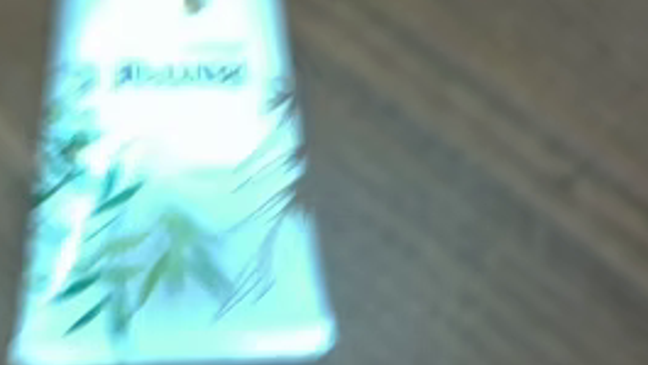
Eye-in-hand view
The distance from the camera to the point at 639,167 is 9.6 in.
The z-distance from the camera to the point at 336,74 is 8.8 in.
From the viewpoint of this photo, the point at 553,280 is 9.1 in away.
